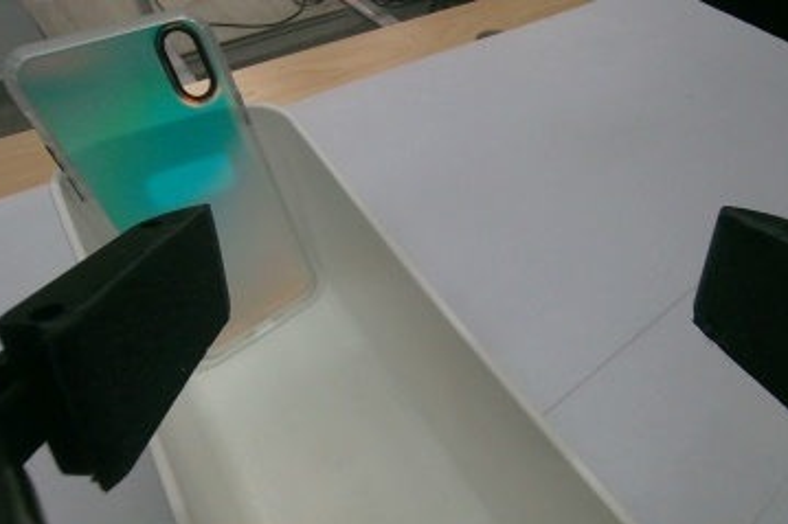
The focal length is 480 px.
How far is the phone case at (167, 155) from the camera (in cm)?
21.0
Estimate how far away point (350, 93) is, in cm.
39.3
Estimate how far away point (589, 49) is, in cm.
46.9
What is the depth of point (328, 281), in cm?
27.0
